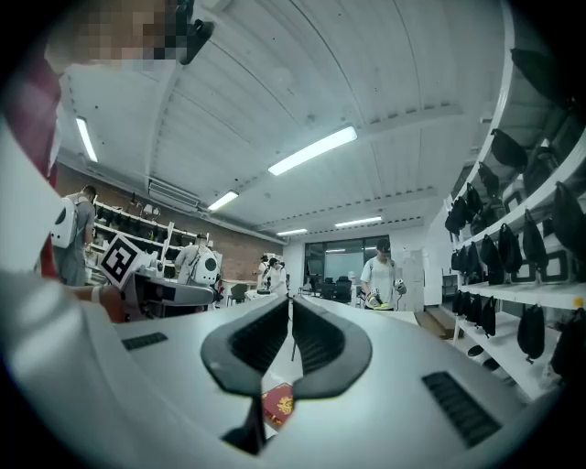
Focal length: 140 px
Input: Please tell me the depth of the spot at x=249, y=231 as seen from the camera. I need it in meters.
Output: Approximately 4.795 m.
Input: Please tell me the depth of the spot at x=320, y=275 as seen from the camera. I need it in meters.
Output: Approximately 4.992 m.
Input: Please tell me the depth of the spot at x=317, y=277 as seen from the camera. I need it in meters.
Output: Approximately 5.002 m.
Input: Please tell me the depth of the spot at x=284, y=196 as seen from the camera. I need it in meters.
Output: Approximately 3.174 m.
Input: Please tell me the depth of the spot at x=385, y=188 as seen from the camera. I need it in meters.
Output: Approximately 2.470 m.
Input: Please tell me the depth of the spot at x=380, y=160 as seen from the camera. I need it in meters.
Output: Approximately 1.843 m.
